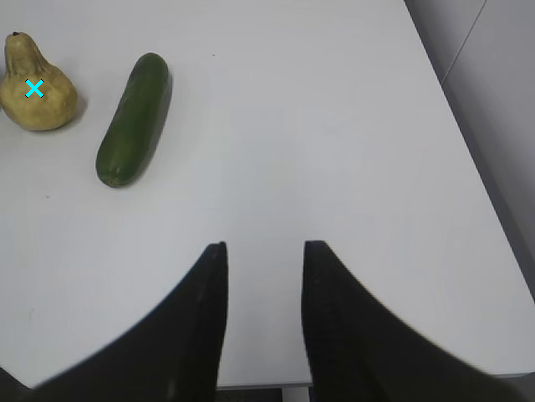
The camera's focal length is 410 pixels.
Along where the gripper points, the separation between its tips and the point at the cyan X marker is 29cm.
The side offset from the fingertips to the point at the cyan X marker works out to 21cm left.
